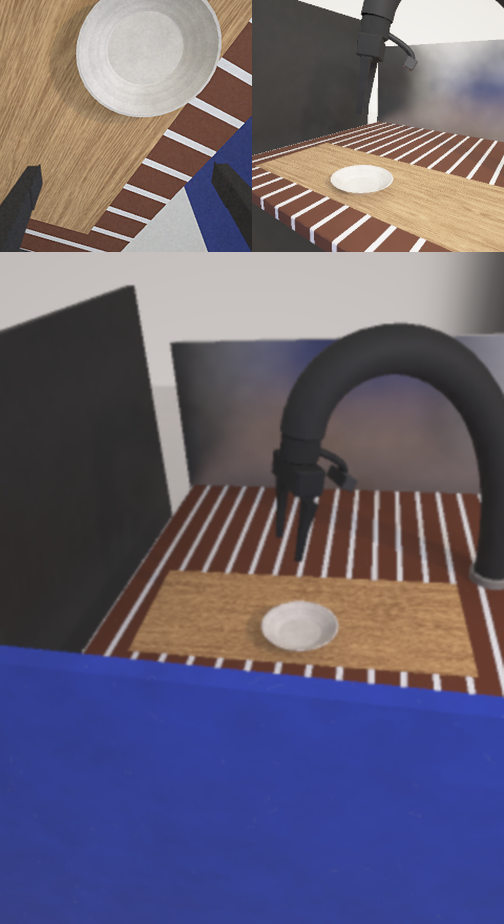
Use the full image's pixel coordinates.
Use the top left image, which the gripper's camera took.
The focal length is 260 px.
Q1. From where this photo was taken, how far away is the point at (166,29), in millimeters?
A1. about 272 mm

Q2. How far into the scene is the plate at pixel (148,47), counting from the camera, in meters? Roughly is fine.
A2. about 0.28 m

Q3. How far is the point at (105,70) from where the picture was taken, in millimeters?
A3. about 288 mm

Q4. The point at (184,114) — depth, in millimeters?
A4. about 343 mm

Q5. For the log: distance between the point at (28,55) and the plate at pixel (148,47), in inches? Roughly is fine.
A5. about 5 in

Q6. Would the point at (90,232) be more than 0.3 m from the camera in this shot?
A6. yes

